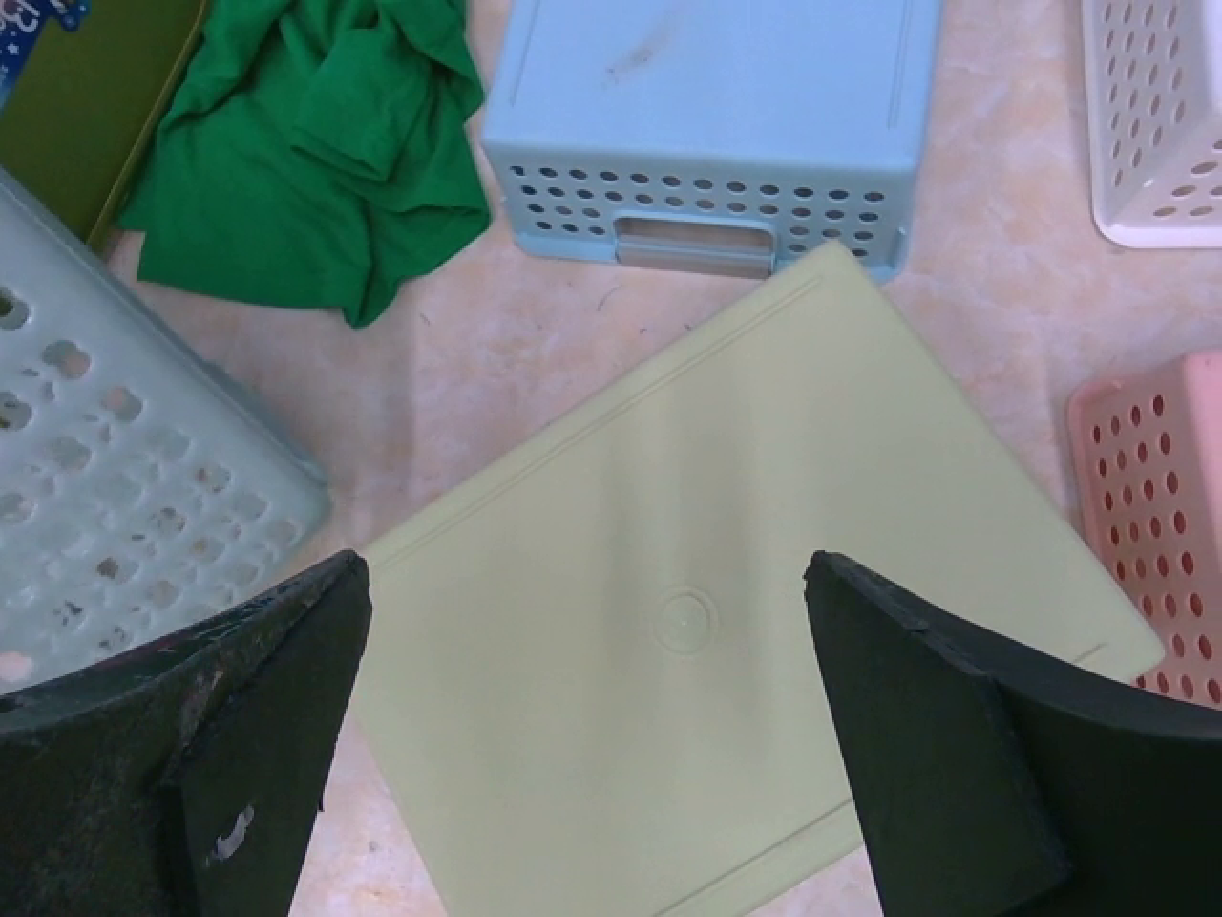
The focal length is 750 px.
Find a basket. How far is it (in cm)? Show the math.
Location: (715, 134)
Edge pixels: (484, 127), (923, 140)
Span in pixels = √((923 − 484)² + (140 − 127)²) = 439 px
True span ≈ 18.7 cm
Distance = focal length × true span / span in pixels = 750 × 18.7 / 439 = 31.9 cm
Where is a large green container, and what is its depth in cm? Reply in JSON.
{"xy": [86, 104], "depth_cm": 43.1}
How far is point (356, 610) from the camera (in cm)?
14.1
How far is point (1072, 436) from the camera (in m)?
0.336
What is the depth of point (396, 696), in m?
0.293
